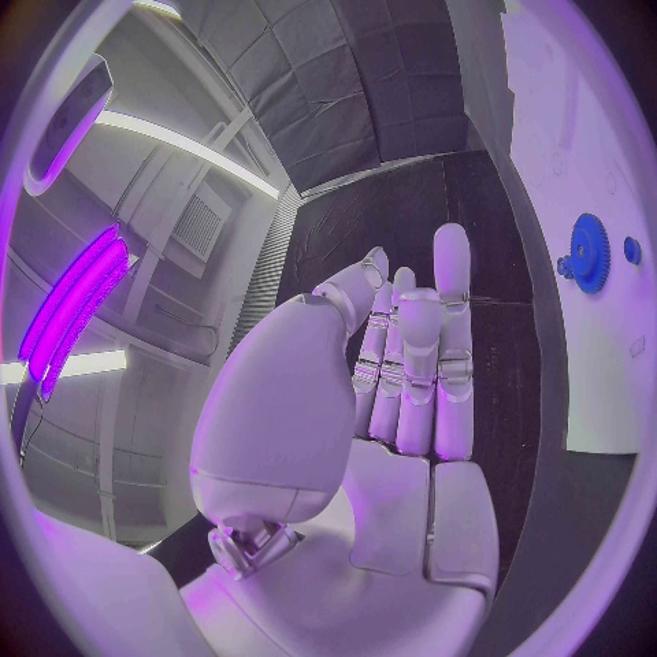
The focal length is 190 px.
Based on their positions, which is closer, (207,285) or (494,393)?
(494,393)

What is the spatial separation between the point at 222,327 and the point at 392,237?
1480 mm

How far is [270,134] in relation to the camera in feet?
2.92

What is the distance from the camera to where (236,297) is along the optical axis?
1494 millimetres

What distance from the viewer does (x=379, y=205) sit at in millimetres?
935

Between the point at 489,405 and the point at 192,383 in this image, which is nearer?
the point at 489,405

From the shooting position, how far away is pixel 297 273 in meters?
1.11

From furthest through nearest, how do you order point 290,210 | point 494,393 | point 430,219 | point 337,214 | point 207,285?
1. point 207,285
2. point 290,210
3. point 337,214
4. point 430,219
5. point 494,393

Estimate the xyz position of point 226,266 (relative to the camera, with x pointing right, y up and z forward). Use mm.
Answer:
(-1090, 536, 1709)

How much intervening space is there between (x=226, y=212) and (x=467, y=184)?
7.188 ft

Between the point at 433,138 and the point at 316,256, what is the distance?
92.1 centimetres

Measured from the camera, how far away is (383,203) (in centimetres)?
92.5

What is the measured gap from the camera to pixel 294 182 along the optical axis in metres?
1.20

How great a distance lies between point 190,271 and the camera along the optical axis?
1.53 metres

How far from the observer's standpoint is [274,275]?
1244 mm

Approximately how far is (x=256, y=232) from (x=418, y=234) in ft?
4.80

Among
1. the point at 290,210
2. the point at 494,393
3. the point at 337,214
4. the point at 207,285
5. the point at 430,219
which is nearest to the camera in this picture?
the point at 494,393

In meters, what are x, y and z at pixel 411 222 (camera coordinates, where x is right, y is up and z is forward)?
(0.399, 0.432, 0.816)

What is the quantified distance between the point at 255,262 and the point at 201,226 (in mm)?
792

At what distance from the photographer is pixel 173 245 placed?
1323 millimetres

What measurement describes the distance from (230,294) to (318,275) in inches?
39.64

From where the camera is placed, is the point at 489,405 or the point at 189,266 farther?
the point at 189,266

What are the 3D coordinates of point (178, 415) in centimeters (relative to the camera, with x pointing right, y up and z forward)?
(-144.4, -64.4, 133.3)
